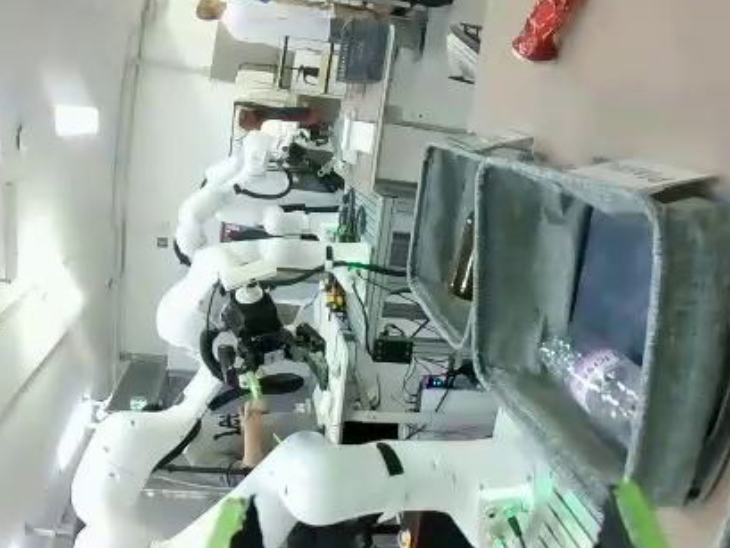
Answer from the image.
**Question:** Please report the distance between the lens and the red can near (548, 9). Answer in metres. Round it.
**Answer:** ~0.6 m

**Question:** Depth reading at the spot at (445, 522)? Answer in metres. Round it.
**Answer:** ~2.3 m

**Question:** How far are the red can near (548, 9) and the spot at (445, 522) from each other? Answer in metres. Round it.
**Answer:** ~2.0 m

